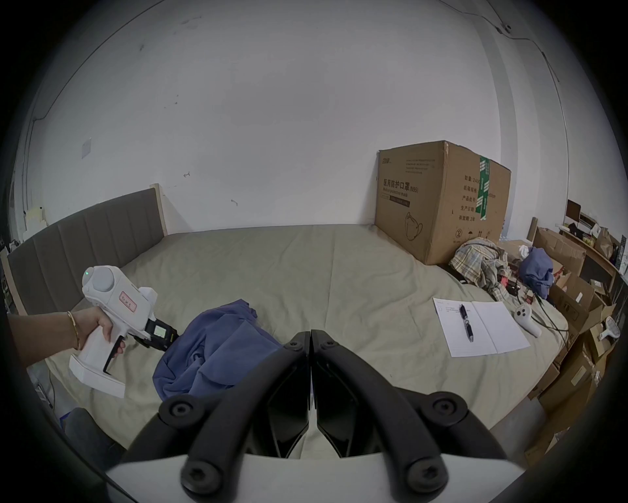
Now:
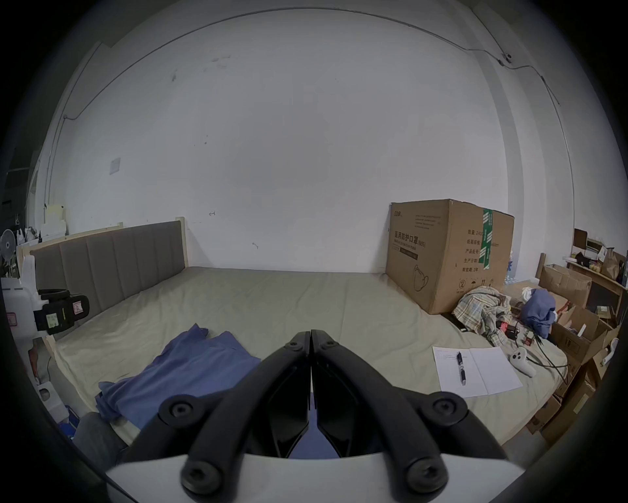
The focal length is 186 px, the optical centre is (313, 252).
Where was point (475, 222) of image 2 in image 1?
[471, 169]
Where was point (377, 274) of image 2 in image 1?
[366, 225]
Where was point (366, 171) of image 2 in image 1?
[351, 117]
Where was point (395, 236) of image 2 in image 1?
[384, 184]
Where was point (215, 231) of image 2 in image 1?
[191, 193]
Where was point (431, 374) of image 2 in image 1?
[435, 328]
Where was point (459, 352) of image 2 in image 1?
[462, 305]
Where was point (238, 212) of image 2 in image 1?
[214, 169]
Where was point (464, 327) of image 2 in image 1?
[463, 279]
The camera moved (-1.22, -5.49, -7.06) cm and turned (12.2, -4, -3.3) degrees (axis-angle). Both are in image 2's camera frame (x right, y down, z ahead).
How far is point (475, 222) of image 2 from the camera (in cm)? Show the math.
Same point in image 1: (471, 169)
Lens distortion: too large to triangulate
Depth: about 59.3 cm
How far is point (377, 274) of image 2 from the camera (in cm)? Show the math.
Same point in image 1: (366, 225)
Lens distortion: small
Without the rotation = (366, 225) rotated by (-12.2, 4, 3.3) degrees = (380, 268)
Parallax in y = 268 - 274 = -6 px, too small to triangulate
Depth: about 121.8 cm
